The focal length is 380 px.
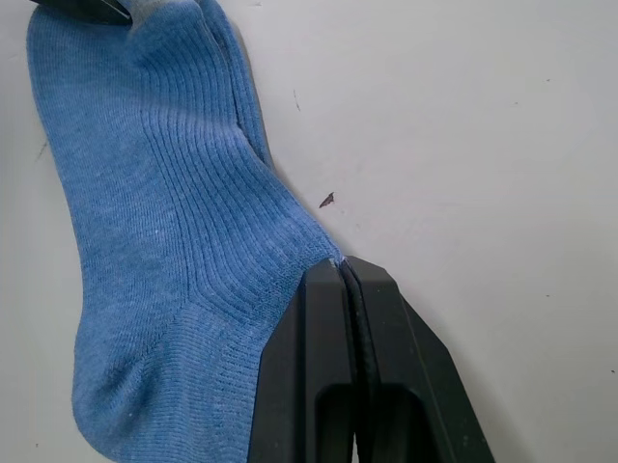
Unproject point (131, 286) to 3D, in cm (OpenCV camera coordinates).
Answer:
(-5.8, 1.8, 12.3)

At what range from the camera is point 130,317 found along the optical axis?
11.7 cm

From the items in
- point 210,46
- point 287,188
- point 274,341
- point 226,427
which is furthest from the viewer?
point 210,46

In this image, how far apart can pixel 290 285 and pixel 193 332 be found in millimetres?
32

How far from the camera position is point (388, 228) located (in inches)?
4.82

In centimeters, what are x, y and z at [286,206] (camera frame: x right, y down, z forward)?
(-0.7, -0.8, 11.8)

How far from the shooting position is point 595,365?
0.099 metres

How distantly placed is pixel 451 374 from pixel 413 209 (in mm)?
70

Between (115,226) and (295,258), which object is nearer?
(295,258)

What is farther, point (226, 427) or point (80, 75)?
point (80, 75)

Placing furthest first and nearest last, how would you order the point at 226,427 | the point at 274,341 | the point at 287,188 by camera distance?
the point at 287,188
the point at 226,427
the point at 274,341

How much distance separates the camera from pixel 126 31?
0.159 m

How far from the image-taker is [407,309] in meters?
0.071

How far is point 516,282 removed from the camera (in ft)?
0.360

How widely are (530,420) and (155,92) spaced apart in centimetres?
16.6

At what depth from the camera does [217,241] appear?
11.7 centimetres

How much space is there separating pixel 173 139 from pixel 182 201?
0.025 meters

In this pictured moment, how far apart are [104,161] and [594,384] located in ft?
0.569

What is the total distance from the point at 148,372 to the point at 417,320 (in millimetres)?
83

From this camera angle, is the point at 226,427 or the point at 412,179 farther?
the point at 412,179

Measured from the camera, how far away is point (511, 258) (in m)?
0.112

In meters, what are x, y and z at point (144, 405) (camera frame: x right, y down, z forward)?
(-0.048, 0.051, 0.110)

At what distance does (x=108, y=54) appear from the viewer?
0.531ft
